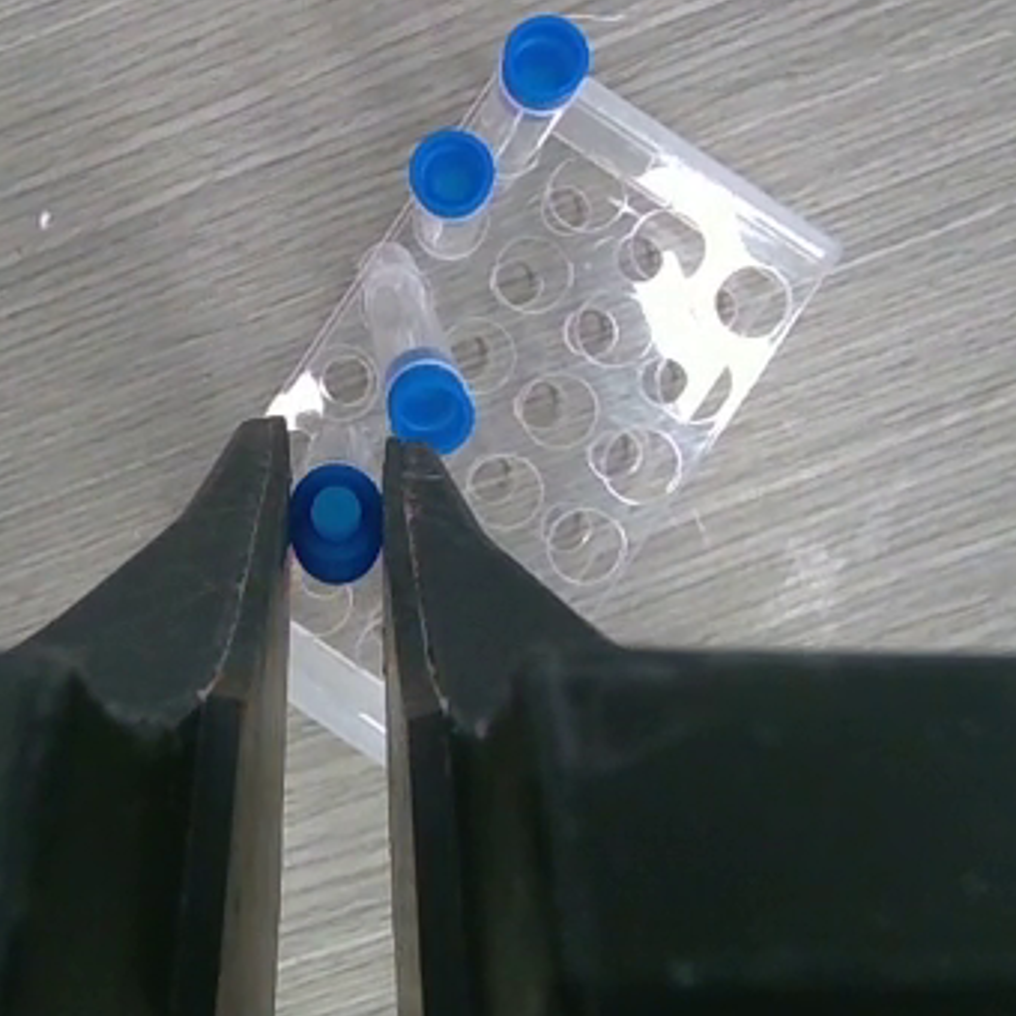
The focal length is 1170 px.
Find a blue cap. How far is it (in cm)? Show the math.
Location: (545, 52)
Endpoints: (546, 16), (546, 112)
Span in pixels = 112 - 16 = 96 px
True span ~ 1.4 cm
Depth = focal length * true span / span in pixels = 1170 * 1.4 / 96 = 17.1 cm
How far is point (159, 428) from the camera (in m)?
0.260
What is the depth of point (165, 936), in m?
0.062
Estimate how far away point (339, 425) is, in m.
0.252
